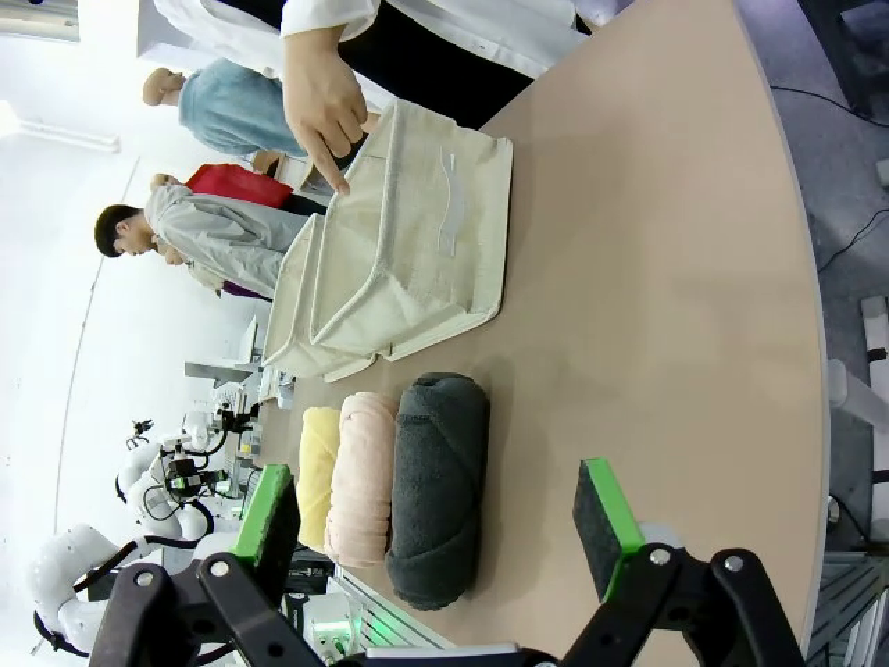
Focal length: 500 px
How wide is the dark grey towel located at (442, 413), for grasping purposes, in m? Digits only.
0.077

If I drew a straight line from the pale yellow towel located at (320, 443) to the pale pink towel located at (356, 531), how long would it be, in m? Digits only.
0.211

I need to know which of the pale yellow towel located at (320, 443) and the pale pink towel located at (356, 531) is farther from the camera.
pale yellow towel

